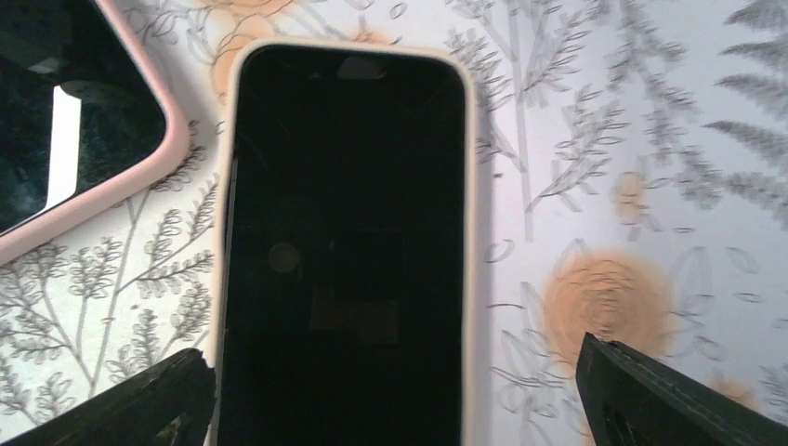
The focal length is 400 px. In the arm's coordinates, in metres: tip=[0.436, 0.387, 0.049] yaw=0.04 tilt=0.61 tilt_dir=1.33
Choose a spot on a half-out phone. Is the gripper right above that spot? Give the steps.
Half-out phone: pixel (334, 350)
Going straight down, the gripper lands at: (388, 349)
Offset right in the picture: about -0.016 m
Offset up in the picture: about 0.000 m
Picture right, in the arm's axes = (cos(yaw), sin(yaw)) = (cos(0.04), sin(0.04)) = (0.999, 0.040)
Picture up, in the arm's axes = (-sin(yaw), cos(yaw)) = (-0.040, 0.999)
Move = offset right * picture right + offset up * picture up = -0.016 * (0.999, 0.040) + 0.000 * (-0.040, 0.999) = (-0.016, -0.001) m
Target = tip + move = (0.436, 0.387) + (-0.016, -0.001) = (0.420, 0.386) m
Length of the move = sqrt((-0.016)^2 + (-0.001)^2) = 0.016 m
Lined up (within 0.02 m)? 0.016 < 0.02, so yes
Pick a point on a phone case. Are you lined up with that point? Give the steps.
Phone case: pixel (39, 229)
Going straight down, the gripper lands at: (388, 349)
Offset right in the picture: about -0.098 m
Offset up in the picture: about 0.035 m
Picture right, in the arm's axes = (cos(yaw), sin(yaw)) = (cos(0.04), sin(0.04)) = (0.999, 0.040)
Picture up, in the arm's axes = (-sin(yaw), cos(yaw)) = (-0.040, 0.999)
Move = offset right * picture right + offset up * picture up = -0.098 * (0.999, 0.040) + 0.035 * (-0.040, 0.999) = (-0.099, 0.031) m
Target = tip + move = (0.436, 0.387) + (-0.099, 0.031) = (0.337, 0.418) m
Length of the move = sqrt((-0.099)^2 + 0.031^2) = 0.104 m
Lined up (within 0.02 m)? 0.104 >= 0.02, so no
